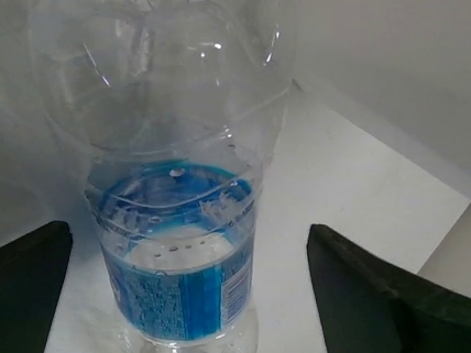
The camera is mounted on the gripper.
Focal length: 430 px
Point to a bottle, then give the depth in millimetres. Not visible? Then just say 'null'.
(177,256), 136 mm

